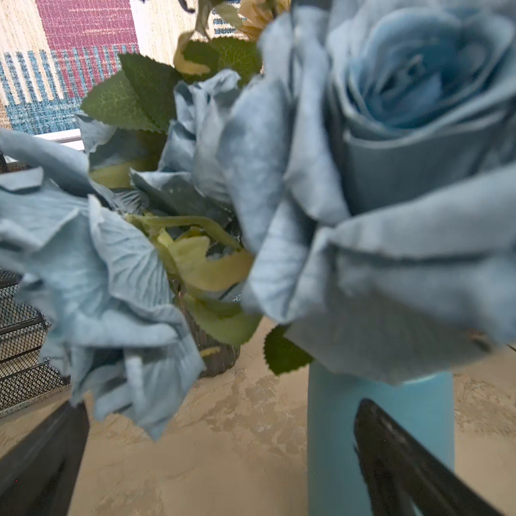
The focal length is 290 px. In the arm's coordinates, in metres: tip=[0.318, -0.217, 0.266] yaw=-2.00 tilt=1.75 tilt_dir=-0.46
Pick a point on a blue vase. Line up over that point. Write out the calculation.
Blue vase: pixel (419, 402)
Spot straight below the gripper: (220, 413)
Gap right in the picture ≈ 0.090 m
Gap up in the picture ≈ 0.037 m
Picture right, in the arm's axes = (cos(yaw), sin(yaw)) = (cos(-2.00), sin(-2.00)) = (-0.416, -0.909)
Picture up, in the arm's axes = (-sin(yaw), cos(yaw)) = (0.909, -0.416)
Move = gap right * picture right + gap up * picture up = 0.090 * (-0.416, -0.909) + 0.037 * (0.909, -0.416) = (-0.004, -0.097) m
Goal = tip + move = (0.318, -0.217) + (-0.004, -0.097) = (0.314, -0.314) m
Distance to move = sqrt((-0.004)^2 + (-0.097)^2) = 0.097 m
Lined up before moving (within 0.02 m)? 0.097 >= 0.02, so no
